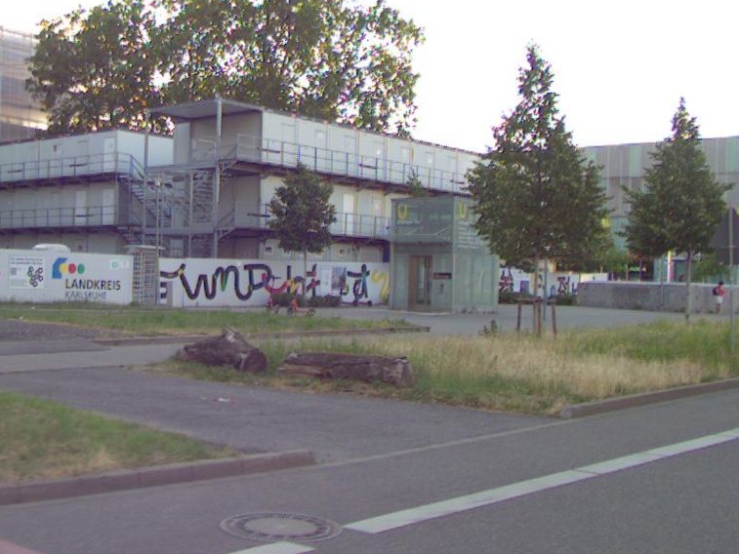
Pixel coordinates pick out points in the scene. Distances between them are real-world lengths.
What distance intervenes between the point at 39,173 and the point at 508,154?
41020mm

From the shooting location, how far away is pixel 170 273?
3958 centimetres

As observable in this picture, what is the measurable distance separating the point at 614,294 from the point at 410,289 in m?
16.5

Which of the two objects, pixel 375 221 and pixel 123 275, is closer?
pixel 123 275

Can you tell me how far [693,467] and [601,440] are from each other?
4.63ft

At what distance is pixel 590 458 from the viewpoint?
30.2ft

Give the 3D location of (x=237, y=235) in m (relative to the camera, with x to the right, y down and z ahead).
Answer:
(-6.14, -1.87, 45.45)

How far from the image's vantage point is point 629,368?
1521 cm

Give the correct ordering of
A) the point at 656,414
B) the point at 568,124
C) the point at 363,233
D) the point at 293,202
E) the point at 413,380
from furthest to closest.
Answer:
the point at 363,233 → the point at 293,202 → the point at 568,124 → the point at 413,380 → the point at 656,414

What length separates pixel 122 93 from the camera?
6352 centimetres

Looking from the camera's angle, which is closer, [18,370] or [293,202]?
[18,370]

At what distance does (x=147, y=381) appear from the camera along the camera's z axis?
13269 mm

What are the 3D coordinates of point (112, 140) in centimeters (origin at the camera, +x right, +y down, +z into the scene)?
(-1431, -744, 5311)

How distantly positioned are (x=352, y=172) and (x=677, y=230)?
21.2m

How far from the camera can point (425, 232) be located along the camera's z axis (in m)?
38.4

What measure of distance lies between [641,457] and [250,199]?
36825 mm

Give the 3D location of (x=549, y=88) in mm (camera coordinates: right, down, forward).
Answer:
(3738, -3958, 22668)

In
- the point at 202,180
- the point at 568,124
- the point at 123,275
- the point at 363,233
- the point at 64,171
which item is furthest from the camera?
the point at 64,171

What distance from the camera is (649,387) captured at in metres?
14.5

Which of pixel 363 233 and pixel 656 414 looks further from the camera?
pixel 363 233

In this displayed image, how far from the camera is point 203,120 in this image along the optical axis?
154 feet

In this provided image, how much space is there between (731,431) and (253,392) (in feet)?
17.6

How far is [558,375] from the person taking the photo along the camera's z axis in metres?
13.8
